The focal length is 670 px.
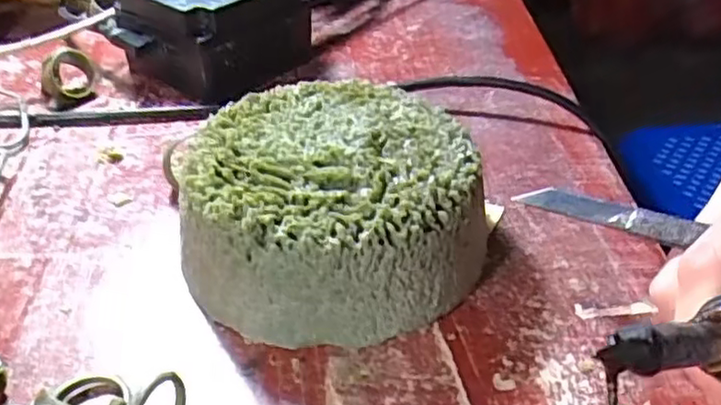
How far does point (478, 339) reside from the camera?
21.7 cm

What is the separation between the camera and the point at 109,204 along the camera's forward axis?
0.274 metres

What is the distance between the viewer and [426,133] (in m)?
0.238

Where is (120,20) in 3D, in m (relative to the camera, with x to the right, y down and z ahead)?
(-0.128, -0.097, 0.358)

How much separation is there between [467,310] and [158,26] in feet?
0.708

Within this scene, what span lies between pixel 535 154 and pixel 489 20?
0.155 metres

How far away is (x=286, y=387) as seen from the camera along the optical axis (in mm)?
203

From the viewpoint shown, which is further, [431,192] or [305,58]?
[305,58]

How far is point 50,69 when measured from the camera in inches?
13.35

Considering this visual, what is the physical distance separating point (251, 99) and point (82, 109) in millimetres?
126

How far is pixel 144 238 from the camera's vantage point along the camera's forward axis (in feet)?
0.839

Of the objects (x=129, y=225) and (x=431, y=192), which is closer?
(x=431, y=192)

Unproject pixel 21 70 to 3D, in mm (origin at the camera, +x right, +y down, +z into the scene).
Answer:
(-188, -73, 372)

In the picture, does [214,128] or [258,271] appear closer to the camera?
[258,271]

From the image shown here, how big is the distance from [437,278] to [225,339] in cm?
7.2

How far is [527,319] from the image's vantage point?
0.738ft

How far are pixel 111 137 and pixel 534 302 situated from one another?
0.207 metres

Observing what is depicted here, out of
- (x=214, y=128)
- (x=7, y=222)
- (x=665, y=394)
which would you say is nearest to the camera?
(x=665, y=394)

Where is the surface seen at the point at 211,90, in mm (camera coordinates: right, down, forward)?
(-76, -57, 340)

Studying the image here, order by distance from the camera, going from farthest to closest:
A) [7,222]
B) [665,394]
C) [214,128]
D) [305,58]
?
[305,58], [7,222], [214,128], [665,394]

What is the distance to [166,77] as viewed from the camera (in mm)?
356

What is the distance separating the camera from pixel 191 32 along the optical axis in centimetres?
31.9

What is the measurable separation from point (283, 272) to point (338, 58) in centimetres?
21.3
